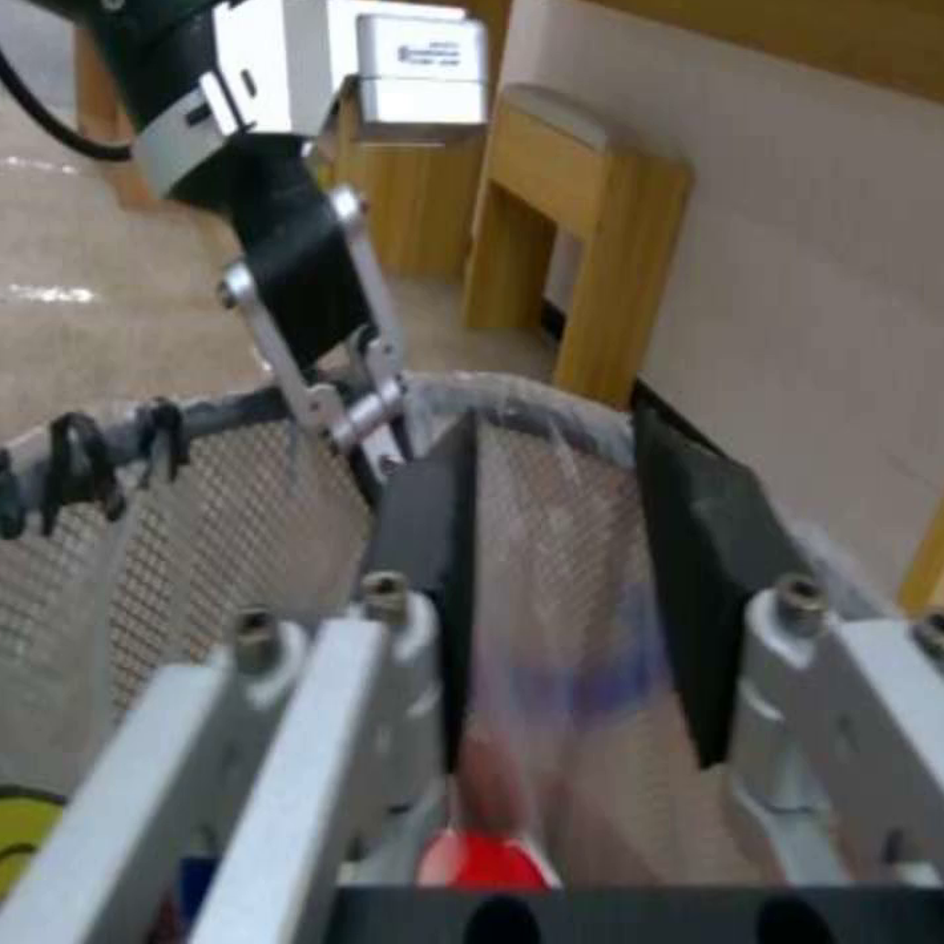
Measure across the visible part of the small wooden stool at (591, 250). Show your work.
True size ≈ 40.5 cm
Edges: (478, 220), (666, 270)
Size in the image = √((666 - 478)² + (270 - 220)²) = 195 px
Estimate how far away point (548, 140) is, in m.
1.188
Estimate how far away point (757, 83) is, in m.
1.080
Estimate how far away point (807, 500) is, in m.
1.040
